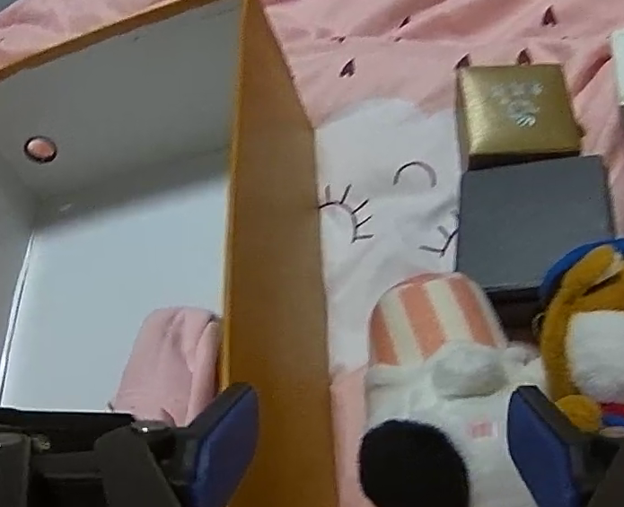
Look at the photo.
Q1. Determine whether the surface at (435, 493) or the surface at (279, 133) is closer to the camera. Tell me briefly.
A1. The surface at (435, 493), it seems.

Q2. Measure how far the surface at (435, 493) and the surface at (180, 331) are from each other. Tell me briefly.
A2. I get 12.5 cm.

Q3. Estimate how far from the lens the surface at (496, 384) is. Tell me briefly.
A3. Close to 22.0 cm.

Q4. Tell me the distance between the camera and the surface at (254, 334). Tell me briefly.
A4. It's 23.8 cm away.

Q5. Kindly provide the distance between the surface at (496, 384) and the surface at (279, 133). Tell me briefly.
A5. About 17.5 cm apart.

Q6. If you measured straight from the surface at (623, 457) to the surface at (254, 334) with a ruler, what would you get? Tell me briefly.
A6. roughly 16.7 cm

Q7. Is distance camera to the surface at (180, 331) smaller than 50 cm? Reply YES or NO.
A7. YES.

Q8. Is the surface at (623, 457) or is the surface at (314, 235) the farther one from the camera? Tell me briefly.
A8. My answer is the surface at (314, 235).

